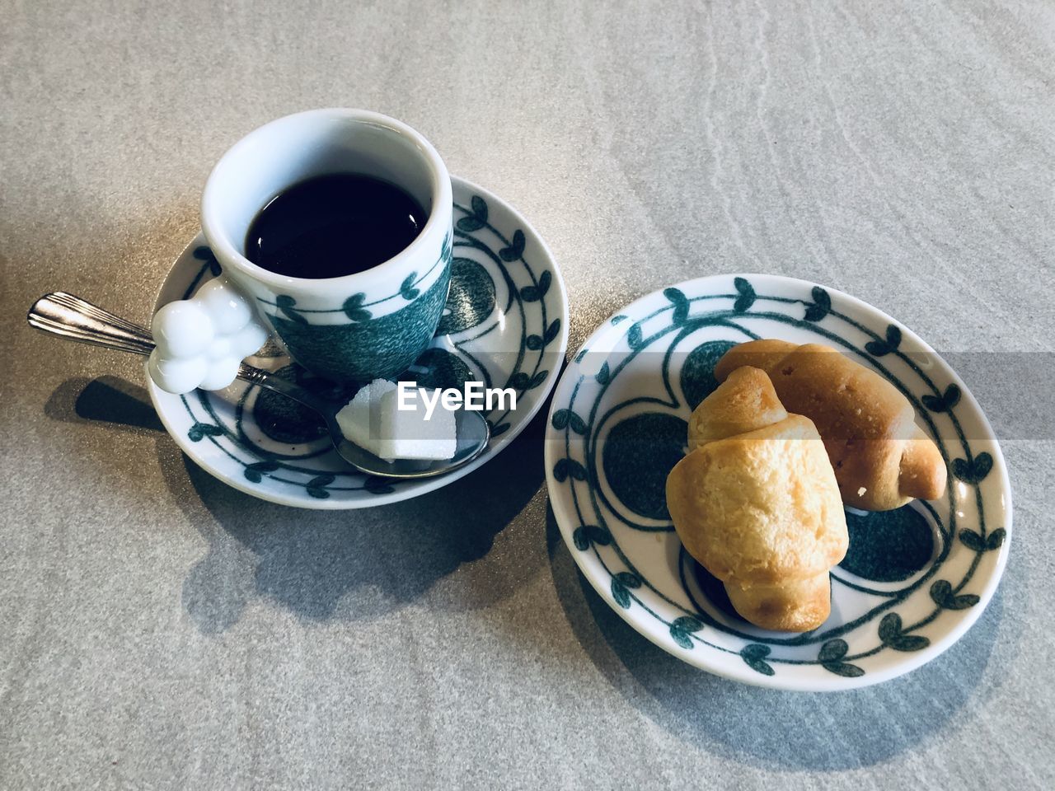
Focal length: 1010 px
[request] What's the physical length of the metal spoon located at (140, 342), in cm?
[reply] approx. 12.5 cm
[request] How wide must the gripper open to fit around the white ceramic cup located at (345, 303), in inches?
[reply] approx. 2.3 in
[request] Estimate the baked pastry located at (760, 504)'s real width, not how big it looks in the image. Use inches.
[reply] approx. 1.6 in
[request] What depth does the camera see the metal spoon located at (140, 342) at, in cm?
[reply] approx. 27.2 cm
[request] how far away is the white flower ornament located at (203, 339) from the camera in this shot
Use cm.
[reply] approx. 23.5 cm
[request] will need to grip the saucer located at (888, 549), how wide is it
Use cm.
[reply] approx. 12.5 cm
